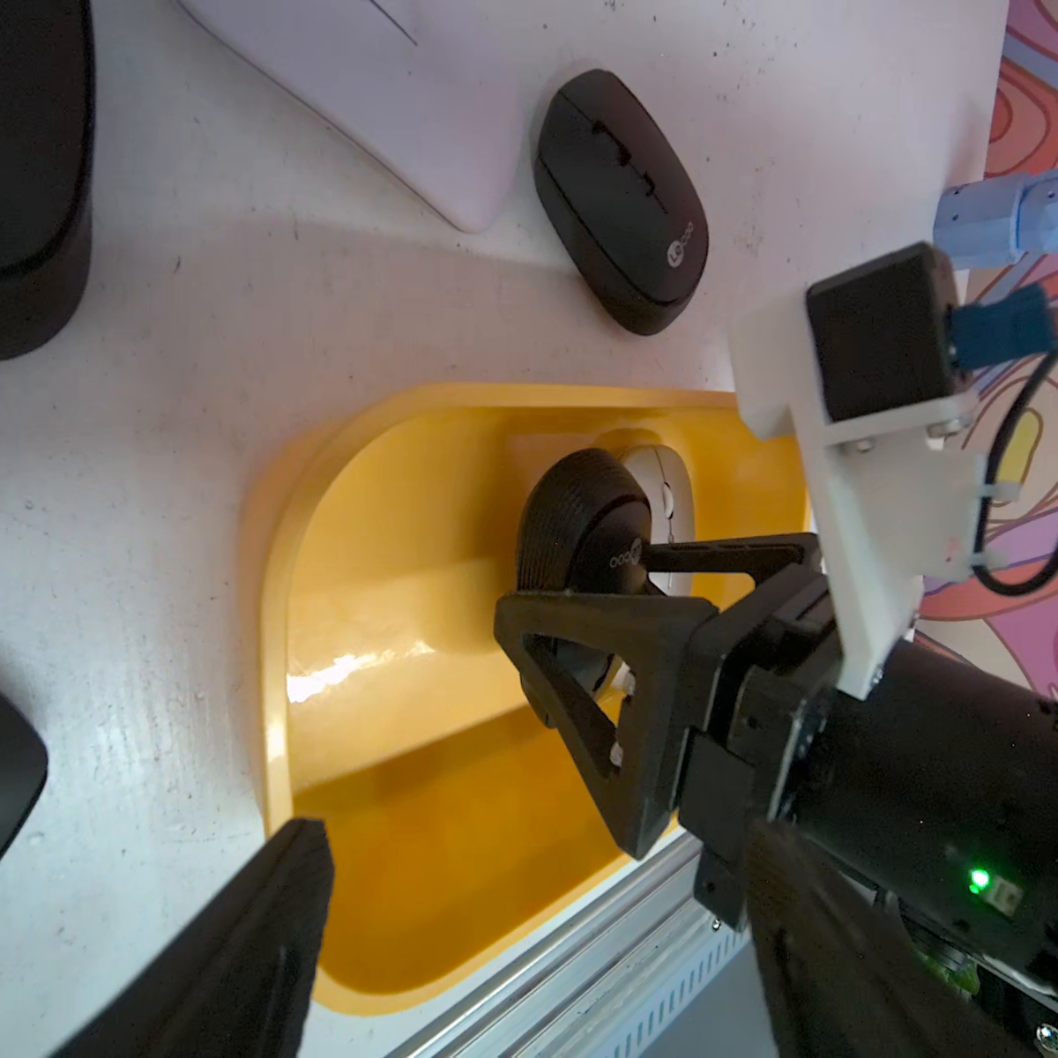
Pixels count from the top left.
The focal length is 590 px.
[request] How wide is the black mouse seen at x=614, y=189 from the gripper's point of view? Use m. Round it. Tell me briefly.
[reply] The estimated width of the black mouse seen at x=614, y=189 is 0.06 metres.
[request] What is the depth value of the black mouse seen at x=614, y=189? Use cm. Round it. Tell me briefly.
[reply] Measured from the camera, the black mouse seen at x=614, y=189 is 22 centimetres away.
